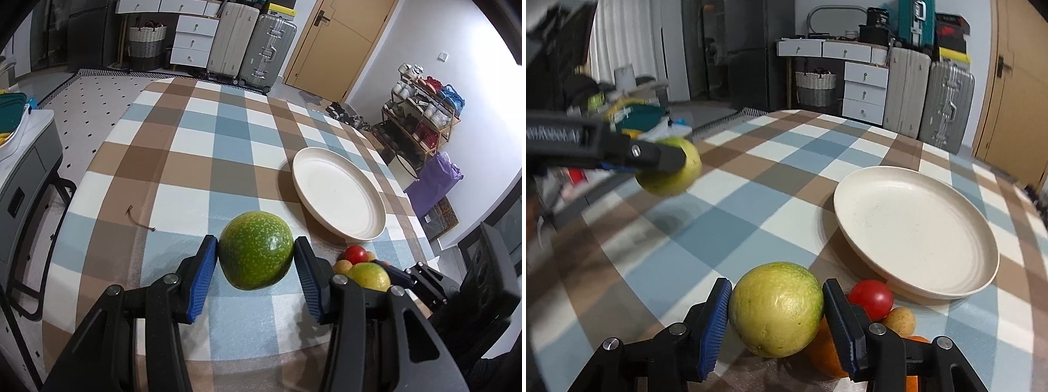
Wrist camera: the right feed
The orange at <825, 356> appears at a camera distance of 114 millimetres.
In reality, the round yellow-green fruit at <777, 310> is 43 millimetres wide.
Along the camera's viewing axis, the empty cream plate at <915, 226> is 227 millimetres out.
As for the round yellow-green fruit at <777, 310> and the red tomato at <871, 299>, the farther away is the red tomato.
